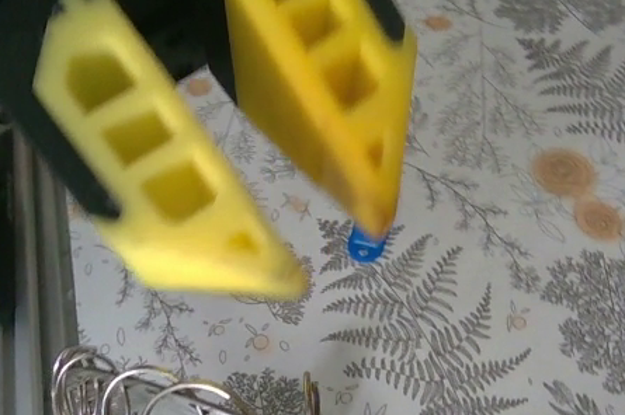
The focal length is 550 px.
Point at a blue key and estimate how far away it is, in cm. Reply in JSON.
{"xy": [365, 250], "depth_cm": 33.5}
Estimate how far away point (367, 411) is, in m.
0.284
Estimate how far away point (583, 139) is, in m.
0.370
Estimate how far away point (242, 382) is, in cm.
29.9
